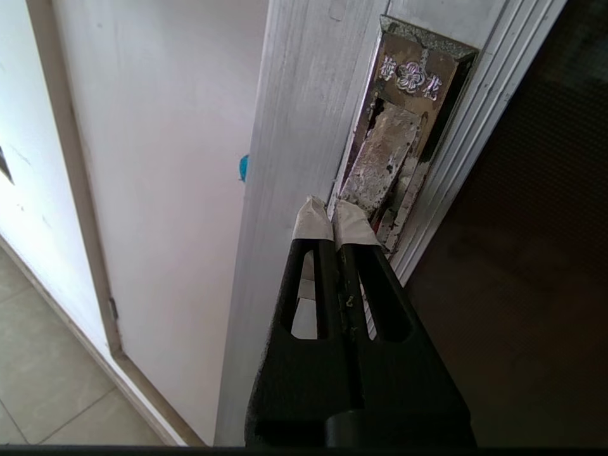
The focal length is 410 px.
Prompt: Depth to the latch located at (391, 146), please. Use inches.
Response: 4.8

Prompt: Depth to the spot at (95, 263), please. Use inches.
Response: 41.2

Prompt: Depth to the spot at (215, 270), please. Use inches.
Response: 26.1

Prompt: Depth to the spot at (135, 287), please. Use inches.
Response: 37.6

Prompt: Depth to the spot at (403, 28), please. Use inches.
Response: 4.4

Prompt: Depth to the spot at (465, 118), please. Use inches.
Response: 4.5

